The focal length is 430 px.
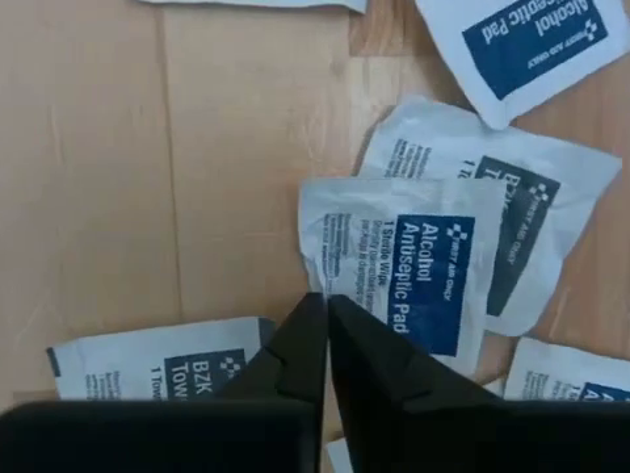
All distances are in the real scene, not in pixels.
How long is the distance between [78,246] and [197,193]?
0.097ft

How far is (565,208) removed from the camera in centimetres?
11.0

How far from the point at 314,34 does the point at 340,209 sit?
0.039 meters

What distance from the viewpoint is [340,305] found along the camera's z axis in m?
0.099

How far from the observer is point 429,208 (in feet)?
0.339

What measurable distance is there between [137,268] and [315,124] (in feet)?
0.172

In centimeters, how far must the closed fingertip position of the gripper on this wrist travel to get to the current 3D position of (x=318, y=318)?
2.0

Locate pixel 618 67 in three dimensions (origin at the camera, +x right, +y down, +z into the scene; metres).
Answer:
(0.074, -0.041, 0.108)

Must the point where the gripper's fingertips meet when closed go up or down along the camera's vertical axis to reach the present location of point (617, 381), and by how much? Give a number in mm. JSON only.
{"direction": "down", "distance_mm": 20}

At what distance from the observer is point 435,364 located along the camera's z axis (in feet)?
0.230

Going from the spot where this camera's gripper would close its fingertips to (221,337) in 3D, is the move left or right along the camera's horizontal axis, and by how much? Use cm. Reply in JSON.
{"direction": "left", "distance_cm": 2.5}

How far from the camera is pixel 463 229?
10.5 centimetres

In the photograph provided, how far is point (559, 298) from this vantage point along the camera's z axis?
11.4 cm

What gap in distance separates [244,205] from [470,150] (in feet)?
0.180

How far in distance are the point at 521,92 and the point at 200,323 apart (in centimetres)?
9.4

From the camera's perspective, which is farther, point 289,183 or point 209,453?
point 289,183

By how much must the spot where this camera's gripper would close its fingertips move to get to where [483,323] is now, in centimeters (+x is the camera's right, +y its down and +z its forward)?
(3.9, 0.3, 0.0)

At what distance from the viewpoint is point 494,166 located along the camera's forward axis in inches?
4.13

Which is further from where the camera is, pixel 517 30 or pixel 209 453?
pixel 517 30

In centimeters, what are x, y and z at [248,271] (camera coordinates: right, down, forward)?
(-1.6, 0.8, 9.9)

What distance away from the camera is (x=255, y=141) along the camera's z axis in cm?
9.6

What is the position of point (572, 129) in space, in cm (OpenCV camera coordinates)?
(6.3, -2.6, 10.8)

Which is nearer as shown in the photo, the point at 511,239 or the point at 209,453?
the point at 209,453

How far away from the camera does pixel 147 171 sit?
0.305 ft

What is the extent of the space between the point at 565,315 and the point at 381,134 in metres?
0.069
